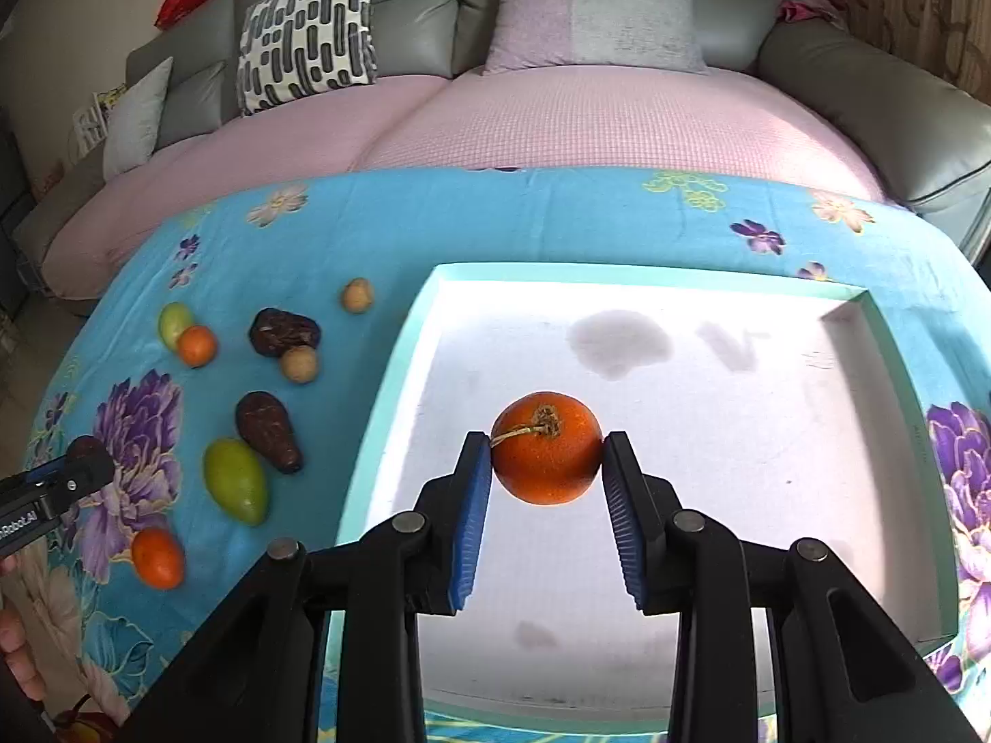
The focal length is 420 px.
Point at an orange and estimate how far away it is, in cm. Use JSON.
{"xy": [545, 438], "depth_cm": 10.8}
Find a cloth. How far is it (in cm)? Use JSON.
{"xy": [235, 257], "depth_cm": 33.2}
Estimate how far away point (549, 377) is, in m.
0.225
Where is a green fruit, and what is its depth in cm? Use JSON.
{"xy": [235, 481], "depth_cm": 16.6}
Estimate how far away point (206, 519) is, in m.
0.171
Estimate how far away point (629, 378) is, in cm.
22.2
